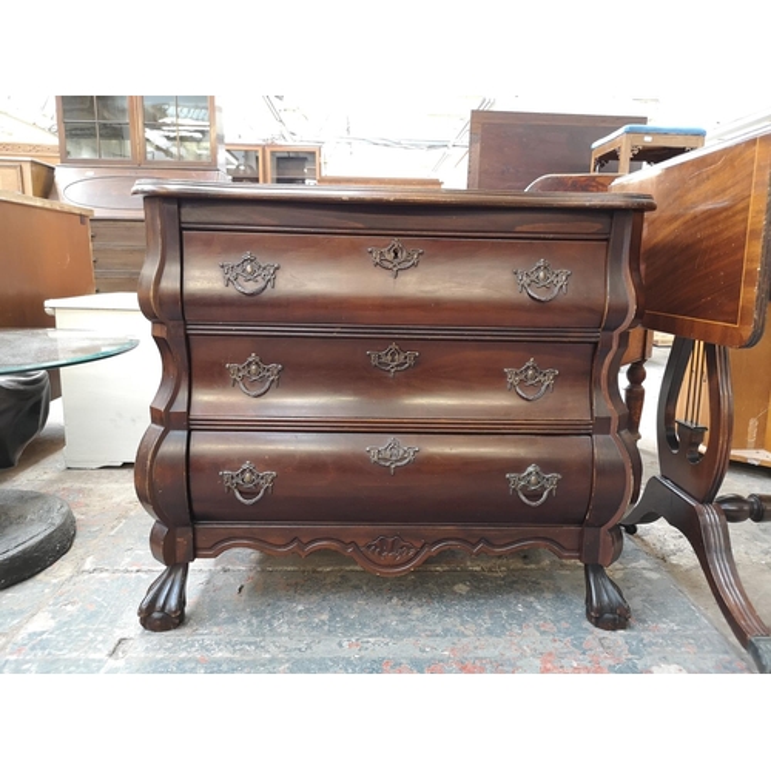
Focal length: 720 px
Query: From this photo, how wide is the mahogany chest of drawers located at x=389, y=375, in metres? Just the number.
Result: 0.8
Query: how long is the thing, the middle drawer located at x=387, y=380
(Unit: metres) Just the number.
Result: 0.7
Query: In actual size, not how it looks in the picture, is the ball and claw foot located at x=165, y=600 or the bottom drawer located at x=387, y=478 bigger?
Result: bottom drawer
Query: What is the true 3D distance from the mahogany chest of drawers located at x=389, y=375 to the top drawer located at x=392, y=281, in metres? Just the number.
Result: 0.2
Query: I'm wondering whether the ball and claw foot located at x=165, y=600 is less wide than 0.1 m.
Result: Yes
